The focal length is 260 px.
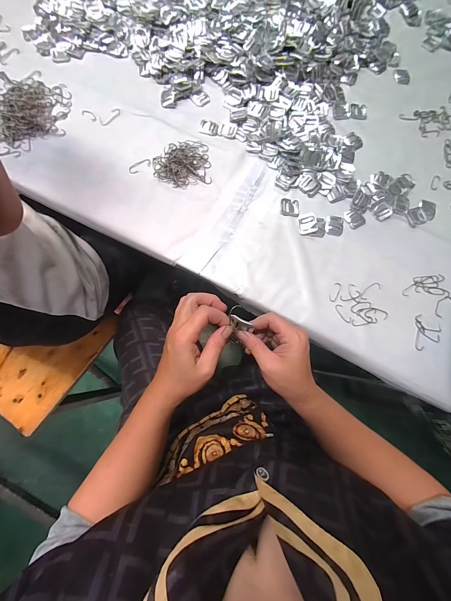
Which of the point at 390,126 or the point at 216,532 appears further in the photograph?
the point at 390,126

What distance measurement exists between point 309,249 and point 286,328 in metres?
0.21

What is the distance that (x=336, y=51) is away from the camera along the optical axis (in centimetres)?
51.0

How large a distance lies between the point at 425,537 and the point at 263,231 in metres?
0.39

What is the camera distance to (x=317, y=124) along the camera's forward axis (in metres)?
0.49

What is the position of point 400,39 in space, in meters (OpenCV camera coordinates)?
(0.383, -0.572, 0.558)

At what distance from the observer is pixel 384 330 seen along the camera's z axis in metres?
0.41

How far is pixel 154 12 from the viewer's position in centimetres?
53.2

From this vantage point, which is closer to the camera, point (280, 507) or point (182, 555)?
point (182, 555)

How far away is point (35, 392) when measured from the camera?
54.5 cm

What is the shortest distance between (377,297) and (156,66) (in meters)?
0.61

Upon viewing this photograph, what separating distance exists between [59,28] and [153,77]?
0.779 feet

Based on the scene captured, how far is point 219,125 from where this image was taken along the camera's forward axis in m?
0.49

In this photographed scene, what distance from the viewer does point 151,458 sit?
0.963ft

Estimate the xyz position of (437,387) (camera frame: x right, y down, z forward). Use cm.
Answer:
(33.7, 13.8, 40.6)

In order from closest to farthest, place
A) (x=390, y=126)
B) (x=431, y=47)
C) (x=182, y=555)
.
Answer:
(x=182, y=555), (x=390, y=126), (x=431, y=47)

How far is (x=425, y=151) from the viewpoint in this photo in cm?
49.4

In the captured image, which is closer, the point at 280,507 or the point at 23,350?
the point at 280,507

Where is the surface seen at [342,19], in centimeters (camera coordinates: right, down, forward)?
(23.8, -57.3, 52.1)

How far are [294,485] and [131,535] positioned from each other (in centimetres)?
13.9

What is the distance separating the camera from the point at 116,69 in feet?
1.73

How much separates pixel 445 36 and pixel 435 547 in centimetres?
89.7

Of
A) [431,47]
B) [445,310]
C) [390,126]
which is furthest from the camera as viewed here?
[431,47]
